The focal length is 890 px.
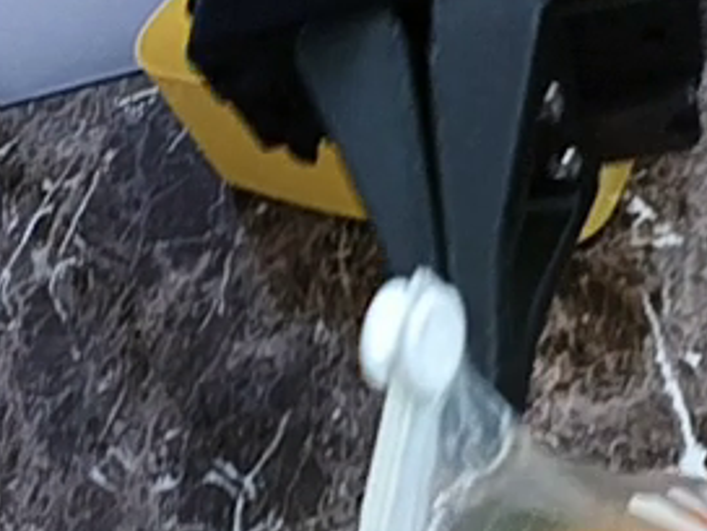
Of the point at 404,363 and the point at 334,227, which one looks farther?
the point at 334,227

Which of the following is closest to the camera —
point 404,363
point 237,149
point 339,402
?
point 404,363

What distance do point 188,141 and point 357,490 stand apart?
326mm

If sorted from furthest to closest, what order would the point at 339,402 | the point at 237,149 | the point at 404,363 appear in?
the point at 237,149 → the point at 339,402 → the point at 404,363

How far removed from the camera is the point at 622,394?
0.413 m

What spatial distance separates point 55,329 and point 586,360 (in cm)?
33.7

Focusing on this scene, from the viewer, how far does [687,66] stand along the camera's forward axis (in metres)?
0.172

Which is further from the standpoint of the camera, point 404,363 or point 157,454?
point 157,454

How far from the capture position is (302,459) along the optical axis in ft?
1.469

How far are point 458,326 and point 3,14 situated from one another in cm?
79.7

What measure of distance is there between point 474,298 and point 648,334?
1.047ft

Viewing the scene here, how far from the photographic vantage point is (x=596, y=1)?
0.163 m

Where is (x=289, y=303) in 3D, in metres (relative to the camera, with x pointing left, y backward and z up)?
(0.037, -0.519, -0.022)

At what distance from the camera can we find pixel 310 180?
52.5 cm

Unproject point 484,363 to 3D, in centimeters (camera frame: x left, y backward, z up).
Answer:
(-2.0, -13.8, -1.5)

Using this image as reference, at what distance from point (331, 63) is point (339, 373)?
33.5 centimetres

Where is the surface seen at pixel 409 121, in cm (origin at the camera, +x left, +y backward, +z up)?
(-0.9, -14.6, 2.4)

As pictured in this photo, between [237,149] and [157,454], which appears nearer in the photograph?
[157,454]

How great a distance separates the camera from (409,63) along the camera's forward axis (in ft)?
0.485

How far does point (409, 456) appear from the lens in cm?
12.7

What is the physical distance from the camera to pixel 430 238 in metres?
0.142

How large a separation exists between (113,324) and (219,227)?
9.4 centimetres

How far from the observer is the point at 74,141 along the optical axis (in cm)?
70.2
